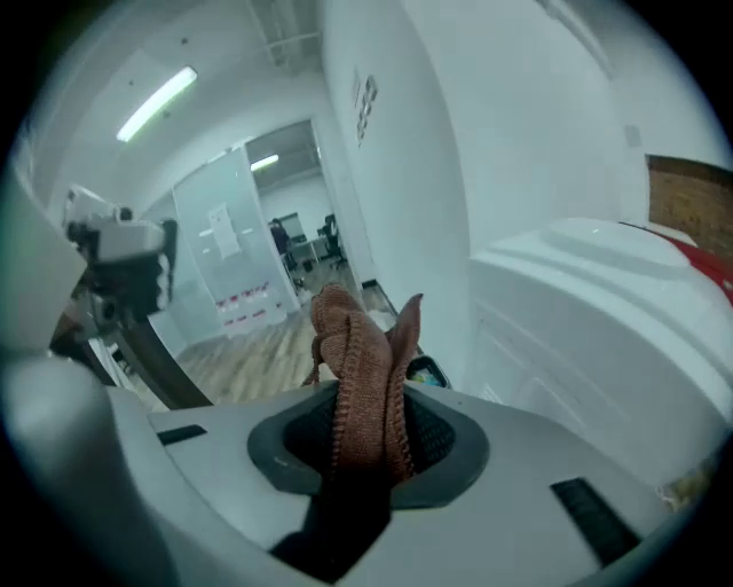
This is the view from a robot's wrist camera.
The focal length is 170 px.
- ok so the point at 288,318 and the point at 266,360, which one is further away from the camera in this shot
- The more distant is the point at 288,318.
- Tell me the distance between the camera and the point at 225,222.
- 1.79 metres from the camera.
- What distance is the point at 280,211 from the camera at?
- I'd estimate 4.44 metres.
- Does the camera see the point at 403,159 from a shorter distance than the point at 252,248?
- Yes.
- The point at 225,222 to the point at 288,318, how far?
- They're about 1.56 metres apart.
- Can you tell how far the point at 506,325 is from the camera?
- Close to 0.16 metres.
